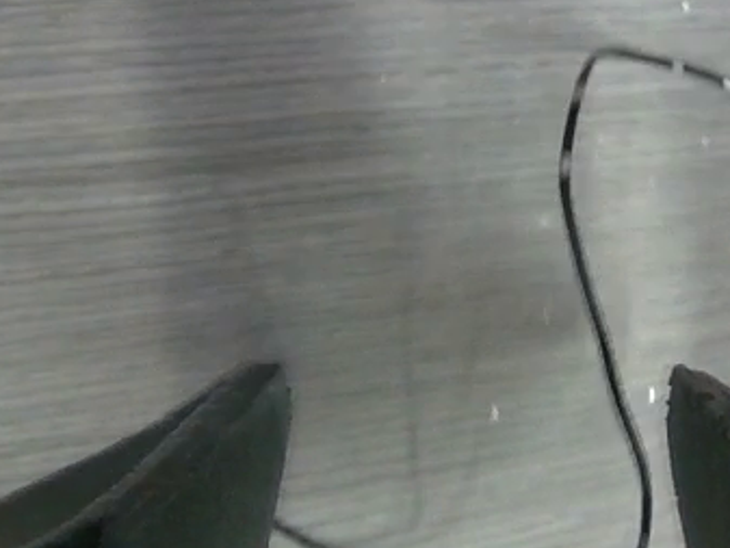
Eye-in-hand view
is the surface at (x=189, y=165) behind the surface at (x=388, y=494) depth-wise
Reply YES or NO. NO
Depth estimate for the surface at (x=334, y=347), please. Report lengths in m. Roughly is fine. I'd estimate 0.16 m.
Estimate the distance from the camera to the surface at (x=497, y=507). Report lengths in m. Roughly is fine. The surface at (x=497, y=507) sits about 0.17 m away.
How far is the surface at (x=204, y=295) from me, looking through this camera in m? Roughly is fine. The camera is 0.15 m from the surface at (x=204, y=295).
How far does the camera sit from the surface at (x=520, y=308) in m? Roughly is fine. About 0.16 m.
